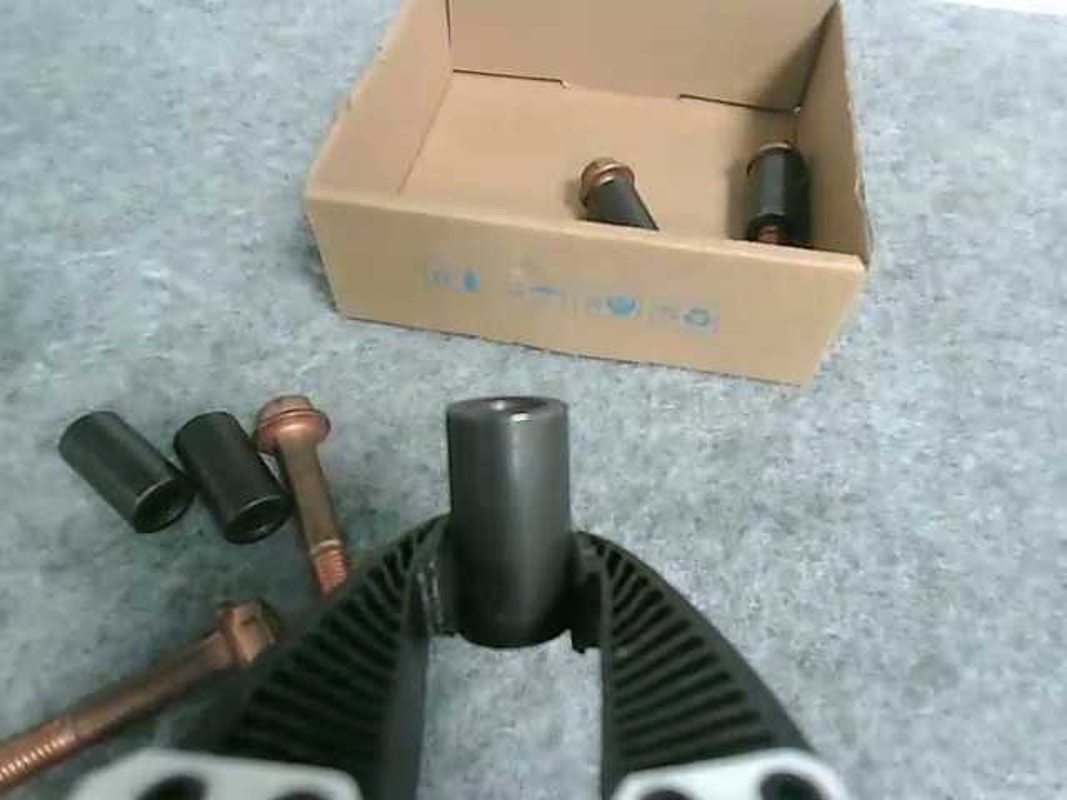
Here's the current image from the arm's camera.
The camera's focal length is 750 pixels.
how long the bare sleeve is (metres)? 0.038
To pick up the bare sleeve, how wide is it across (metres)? 0.019
